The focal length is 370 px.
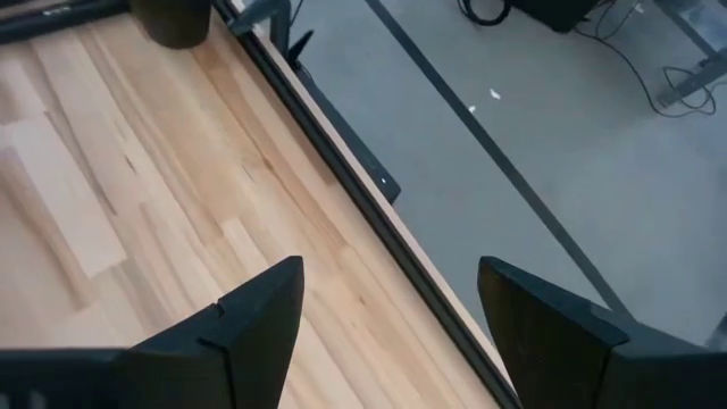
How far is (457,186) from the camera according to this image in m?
1.600

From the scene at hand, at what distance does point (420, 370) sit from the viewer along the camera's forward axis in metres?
0.434

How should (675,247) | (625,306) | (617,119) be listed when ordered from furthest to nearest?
(617,119), (675,247), (625,306)

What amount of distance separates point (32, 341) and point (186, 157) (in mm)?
238

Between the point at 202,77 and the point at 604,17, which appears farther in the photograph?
the point at 604,17

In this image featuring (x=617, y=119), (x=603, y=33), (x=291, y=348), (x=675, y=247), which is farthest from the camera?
(x=603, y=33)

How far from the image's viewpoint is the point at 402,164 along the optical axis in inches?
61.76

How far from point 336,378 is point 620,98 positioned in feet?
7.866

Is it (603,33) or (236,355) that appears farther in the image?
(603,33)

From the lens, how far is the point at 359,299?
0.445 m

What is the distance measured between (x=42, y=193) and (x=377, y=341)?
40.7cm

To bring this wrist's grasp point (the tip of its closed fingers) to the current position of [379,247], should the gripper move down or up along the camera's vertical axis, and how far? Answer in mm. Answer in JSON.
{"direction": "down", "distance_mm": 33}

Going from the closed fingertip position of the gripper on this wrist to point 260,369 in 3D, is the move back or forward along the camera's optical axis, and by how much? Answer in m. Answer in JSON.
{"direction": "back", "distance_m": 0.037}

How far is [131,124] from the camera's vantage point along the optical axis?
0.449 metres

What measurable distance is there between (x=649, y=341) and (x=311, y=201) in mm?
428

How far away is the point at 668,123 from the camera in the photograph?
2.114 metres

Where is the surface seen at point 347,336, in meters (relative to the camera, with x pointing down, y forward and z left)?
(0.151, 0.427, 0.016)

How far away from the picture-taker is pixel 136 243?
1.325 feet

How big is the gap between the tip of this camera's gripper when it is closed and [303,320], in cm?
34.0

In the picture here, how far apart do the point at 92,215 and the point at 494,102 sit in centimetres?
179.8

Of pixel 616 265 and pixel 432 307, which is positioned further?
pixel 616 265

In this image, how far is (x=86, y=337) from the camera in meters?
0.363

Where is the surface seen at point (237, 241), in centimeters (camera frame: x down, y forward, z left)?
(4.1, 43.2, 14.5)

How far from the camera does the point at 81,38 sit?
470 millimetres

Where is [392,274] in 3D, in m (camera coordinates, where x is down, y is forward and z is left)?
(0.086, 0.467, -0.039)

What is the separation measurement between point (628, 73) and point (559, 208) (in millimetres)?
1163

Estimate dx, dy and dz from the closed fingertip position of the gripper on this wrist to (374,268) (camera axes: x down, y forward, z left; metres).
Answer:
(0.059, 0.354, -0.006)
